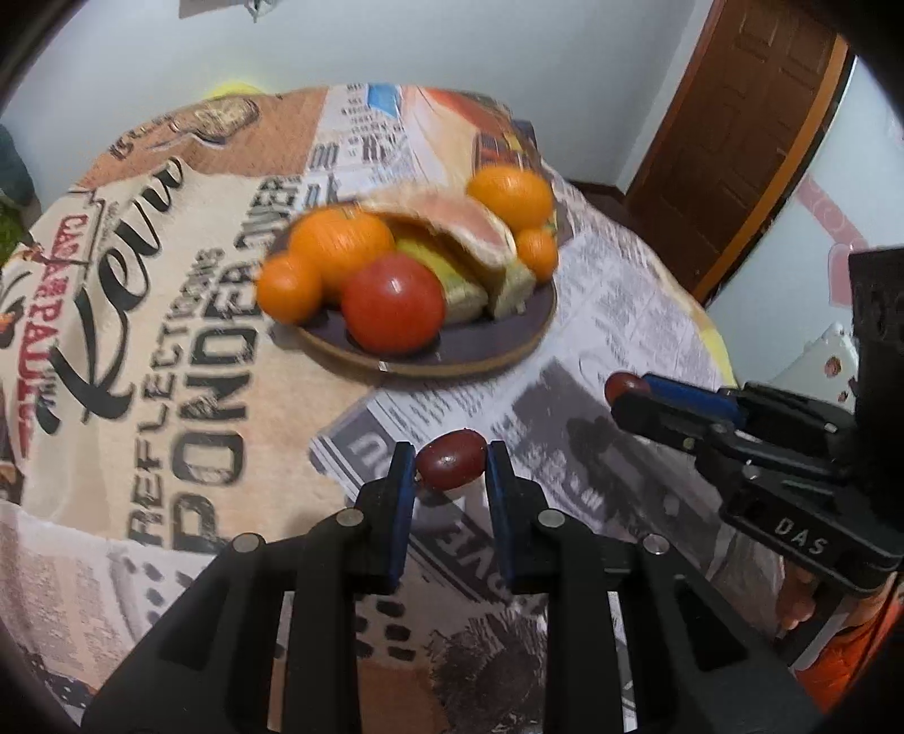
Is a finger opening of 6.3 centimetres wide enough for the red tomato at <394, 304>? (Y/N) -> Y
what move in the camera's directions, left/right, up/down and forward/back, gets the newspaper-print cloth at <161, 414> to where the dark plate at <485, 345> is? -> right: 16.6 centimetres / up: 3.6 centimetres / forward: 6.1 centimetres
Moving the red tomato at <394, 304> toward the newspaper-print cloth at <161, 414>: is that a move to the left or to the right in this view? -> left
